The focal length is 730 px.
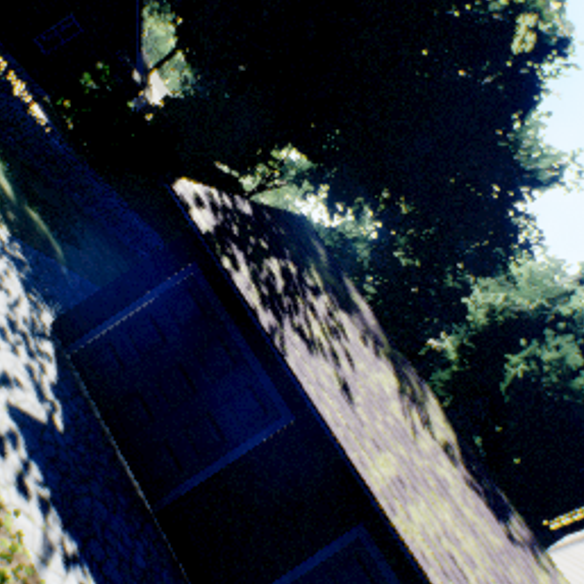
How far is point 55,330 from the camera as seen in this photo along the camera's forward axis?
1382cm

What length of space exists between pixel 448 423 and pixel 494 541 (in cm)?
333

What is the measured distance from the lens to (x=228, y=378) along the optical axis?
1334 centimetres

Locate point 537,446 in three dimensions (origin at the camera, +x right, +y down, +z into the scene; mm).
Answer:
(14054, 8826, 43957)

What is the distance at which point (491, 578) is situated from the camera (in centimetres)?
1310

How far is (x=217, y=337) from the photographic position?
13519 mm

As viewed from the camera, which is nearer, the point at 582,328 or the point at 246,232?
the point at 246,232

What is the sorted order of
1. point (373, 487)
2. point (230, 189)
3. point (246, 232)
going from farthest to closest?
point (230, 189) → point (246, 232) → point (373, 487)

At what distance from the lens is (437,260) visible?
149 feet

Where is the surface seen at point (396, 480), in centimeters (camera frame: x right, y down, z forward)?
(168, 309, 1241)

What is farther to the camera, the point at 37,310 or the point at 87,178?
the point at 87,178

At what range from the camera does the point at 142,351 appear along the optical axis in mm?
13615

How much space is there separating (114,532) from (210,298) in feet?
15.0

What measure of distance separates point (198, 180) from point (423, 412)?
27.8 metres

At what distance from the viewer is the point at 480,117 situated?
134 ft

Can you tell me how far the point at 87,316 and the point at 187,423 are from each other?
2843 millimetres

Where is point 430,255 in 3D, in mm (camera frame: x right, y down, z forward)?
(8437, -2373, 45772)

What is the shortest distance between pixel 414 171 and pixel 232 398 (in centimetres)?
3298

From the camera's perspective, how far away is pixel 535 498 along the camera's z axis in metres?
42.6

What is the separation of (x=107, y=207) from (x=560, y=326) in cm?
3319

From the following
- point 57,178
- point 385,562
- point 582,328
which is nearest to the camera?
point 385,562

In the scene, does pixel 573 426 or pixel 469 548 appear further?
pixel 573 426

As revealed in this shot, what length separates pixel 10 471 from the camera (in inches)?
348
